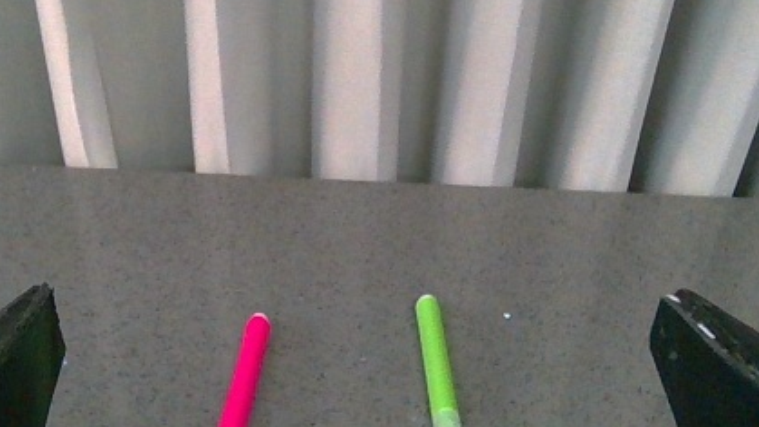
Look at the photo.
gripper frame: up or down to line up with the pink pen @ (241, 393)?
down
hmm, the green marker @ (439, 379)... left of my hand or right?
right
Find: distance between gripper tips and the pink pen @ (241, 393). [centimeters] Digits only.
33.8
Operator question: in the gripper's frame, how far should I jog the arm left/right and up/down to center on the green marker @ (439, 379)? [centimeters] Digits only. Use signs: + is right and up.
[8.2, -26.1]
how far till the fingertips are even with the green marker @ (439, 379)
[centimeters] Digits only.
22.4
